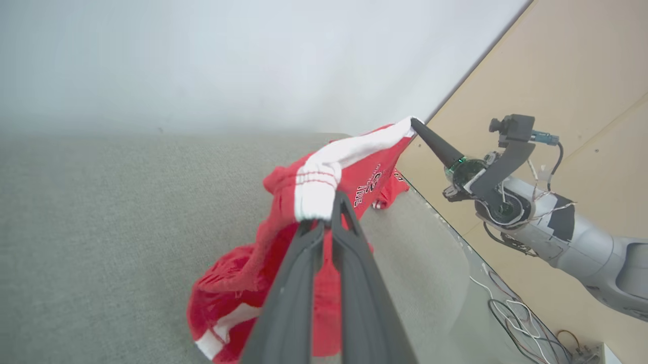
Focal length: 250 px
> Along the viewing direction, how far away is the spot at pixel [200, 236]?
That's 324 millimeters.
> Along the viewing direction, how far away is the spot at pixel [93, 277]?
That's 232 millimeters.
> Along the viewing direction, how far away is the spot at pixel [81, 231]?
That's 257 millimeters.
